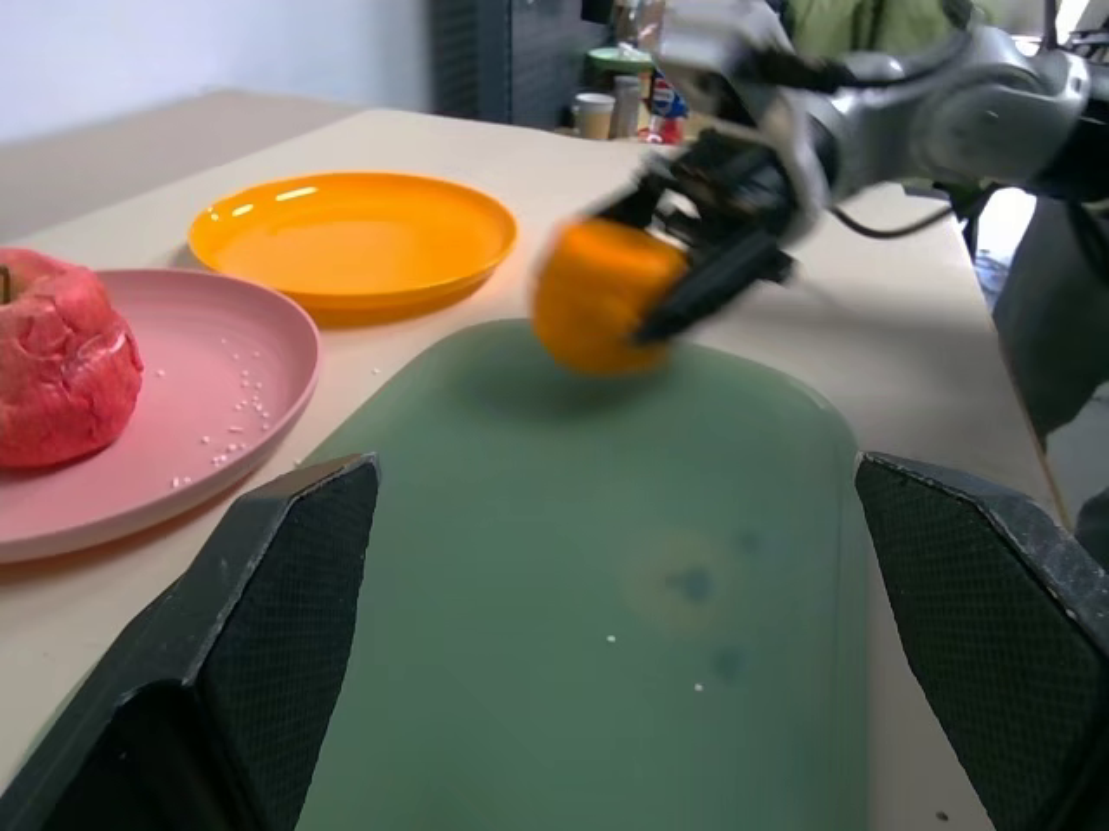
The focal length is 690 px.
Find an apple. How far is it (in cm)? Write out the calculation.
Location: (71, 364)
Endpoints: (71, 265), (71, 459)
Apparent size = 459 − 265 = 194 px
Actual size ≈ 7.2 cm
Depth = focal length × actual size / apparent size = 690 × 7.2 / 194 = 25.6 cm
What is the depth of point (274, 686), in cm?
6.7
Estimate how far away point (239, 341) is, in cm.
33.6
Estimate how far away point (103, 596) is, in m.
0.217
